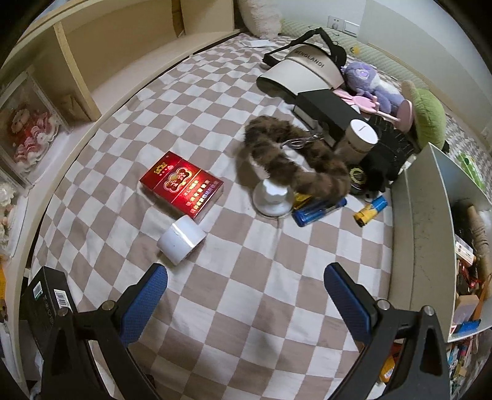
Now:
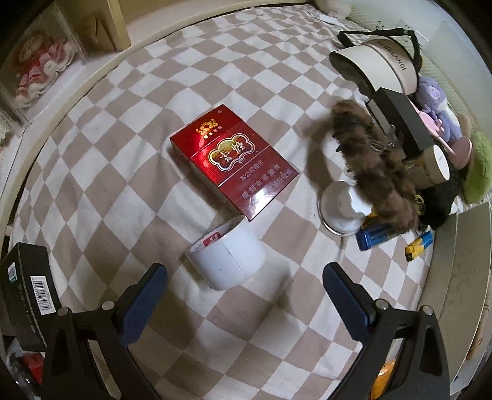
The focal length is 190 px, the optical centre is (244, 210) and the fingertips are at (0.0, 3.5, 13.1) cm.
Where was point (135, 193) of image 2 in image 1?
[124, 220]
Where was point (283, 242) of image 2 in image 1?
[226, 231]
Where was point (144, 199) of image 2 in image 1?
[131, 223]
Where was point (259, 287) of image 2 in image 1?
[215, 267]
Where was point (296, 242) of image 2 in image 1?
[236, 230]
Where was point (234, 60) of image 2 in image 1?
[177, 113]
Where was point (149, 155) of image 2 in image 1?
[130, 194]
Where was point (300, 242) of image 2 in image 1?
[240, 229]
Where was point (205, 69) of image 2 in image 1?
[158, 126]
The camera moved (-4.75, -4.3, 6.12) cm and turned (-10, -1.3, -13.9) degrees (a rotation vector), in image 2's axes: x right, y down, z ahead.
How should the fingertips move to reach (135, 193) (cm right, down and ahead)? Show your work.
Same point in image 1: (124, 220)
Lens distortion: large, but it has little effect on this depth
Without the rotation = (124, 220) rotated by (10, 1.3, 13.9) degrees = (133, 158)
Parallax in y = 158 - 193 = -35 px
Pixels from centre = 158 - 210 = -52 px
Depth = (focal length × move down - pixels from centre × move ahead) / parallax = (190 × (-4.3) - (-52) × 6.12) / (-35) = (-817 - (-318.24)) / (-35) = -498.76 / (-35) = 14.3 cm
Right of the camera ≈ -9.4 cm
Down from the camera ≈ -1.5 cm
From the fingertips = (right, down, depth) - fingertips = (-9.4, -1.5, 14.3) - (0.0, 3.5, 13.1) = (-9.4, -5.0, 1.2) cm
Between the fingers? no
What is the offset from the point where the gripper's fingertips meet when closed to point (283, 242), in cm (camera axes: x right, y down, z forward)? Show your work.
Same point in image 1: (226, 231)
Lens distortion: small
Without the rotation = (226, 231) rotated by (10, 1.3, 13.9) degrees = (230, 194)
Parallax in x = 230 - 283 = -53 px
Pixels from centre = 230 - 244 = -14 px
Depth = (focal length × move right - pixels from centre × move ahead) / parallax = (190 × (-4.75) - (-14) × 6.12) / (-53) = (-902.5 - (-85.68)) / (-53) = -816.82 / (-53) = 15.4 cm
Right of the camera = (x - centre x) × depth / focal length = (283 - 244) × 15.4 / 190 = 3.2 cm
Down from the camera = (y - centre y) × depth / focal length = (242 - 210) × 15.4 / 190 = 2.6 cm
From the fingertips = (right, down, depth) - fingertips = (3.2, 2.6, 15.4) - (0.0, 3.5, 13.1) = (3.2, -0.9, 2.3) cm
Between the fingers? no
